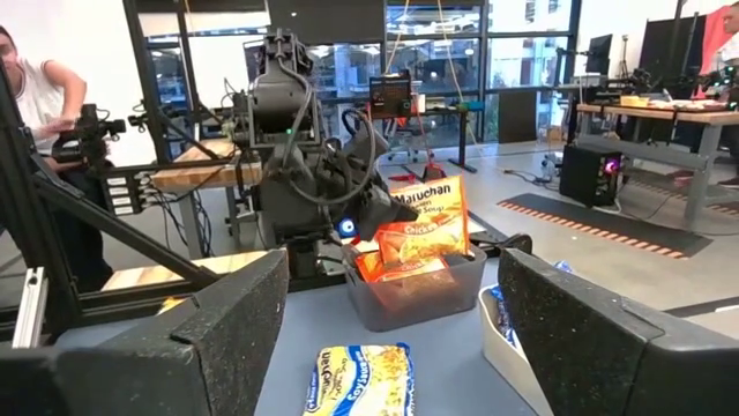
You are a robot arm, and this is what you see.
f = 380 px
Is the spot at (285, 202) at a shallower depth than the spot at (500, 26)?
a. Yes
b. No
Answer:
a.
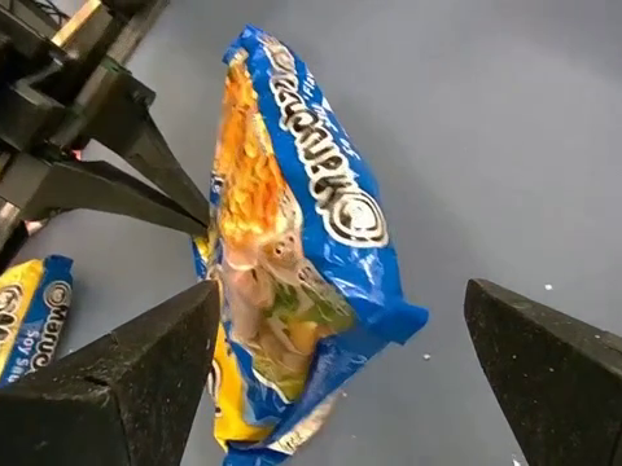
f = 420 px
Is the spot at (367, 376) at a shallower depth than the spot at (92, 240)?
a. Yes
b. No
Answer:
a.
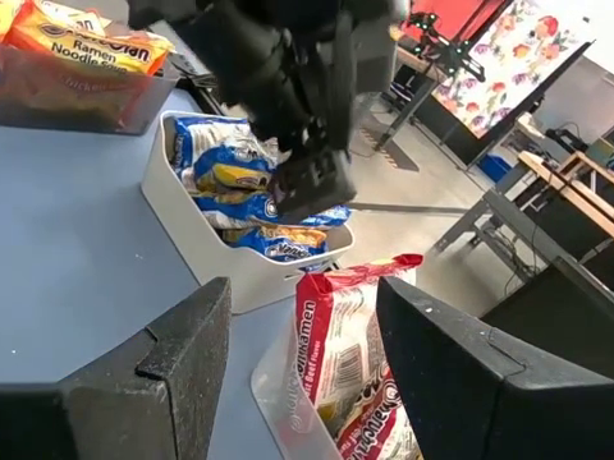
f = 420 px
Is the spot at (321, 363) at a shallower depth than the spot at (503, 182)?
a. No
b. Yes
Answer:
b.
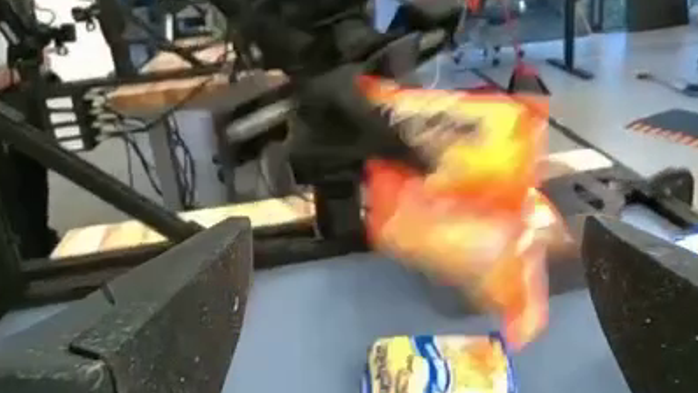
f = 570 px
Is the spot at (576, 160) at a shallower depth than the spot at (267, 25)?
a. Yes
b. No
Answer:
b.
